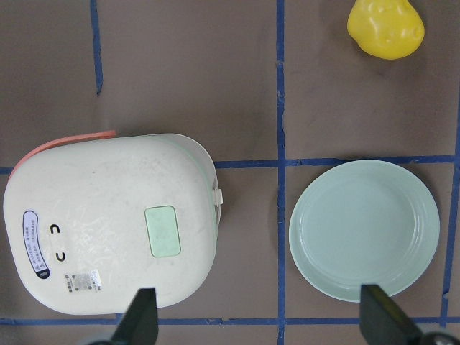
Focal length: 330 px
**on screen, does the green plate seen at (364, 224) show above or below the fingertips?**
In the frame, the green plate seen at (364, 224) is above the fingertips.

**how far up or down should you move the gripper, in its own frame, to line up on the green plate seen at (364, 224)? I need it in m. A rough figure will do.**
Go 0.04 metres down.

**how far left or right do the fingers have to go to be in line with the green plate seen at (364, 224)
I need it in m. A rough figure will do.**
Maybe 0.17 metres to the right.

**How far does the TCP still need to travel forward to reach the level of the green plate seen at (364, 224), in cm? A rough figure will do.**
Roughly 30 centimetres ahead of the tips.

